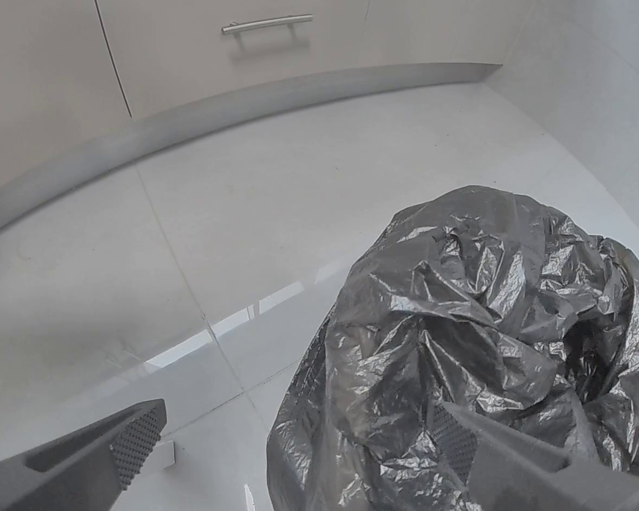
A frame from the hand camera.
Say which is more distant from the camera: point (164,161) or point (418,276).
I think point (164,161).
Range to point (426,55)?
It's 61.8 centimetres away.
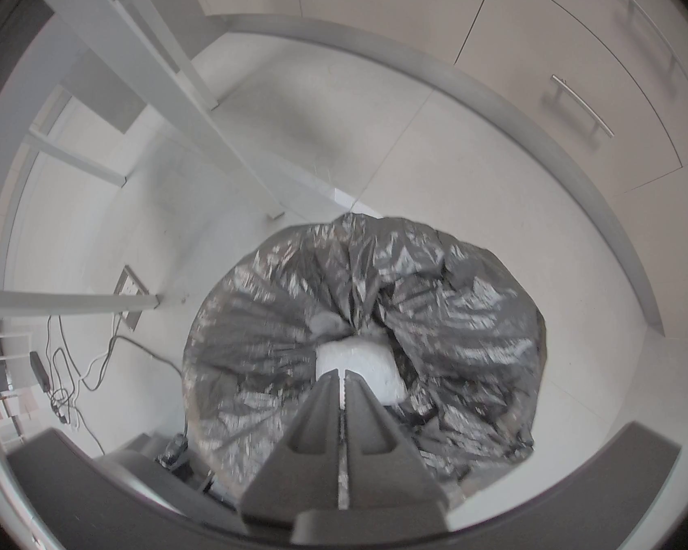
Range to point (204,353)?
It's 9.8 centimetres away.
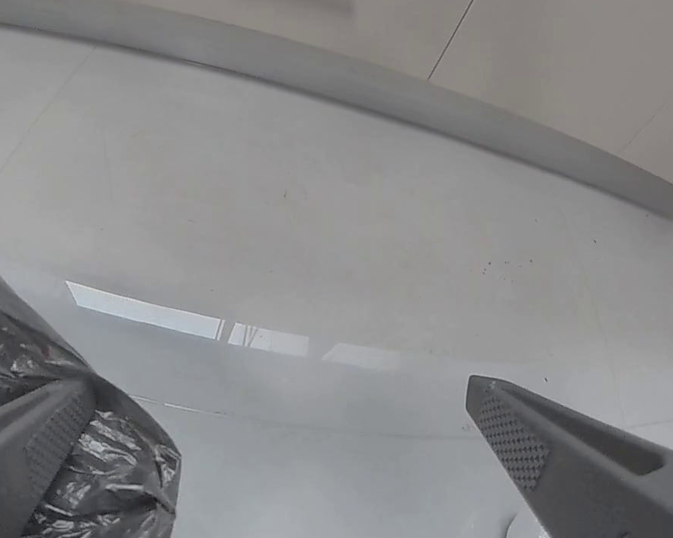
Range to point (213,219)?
It's 40.1 centimetres away.
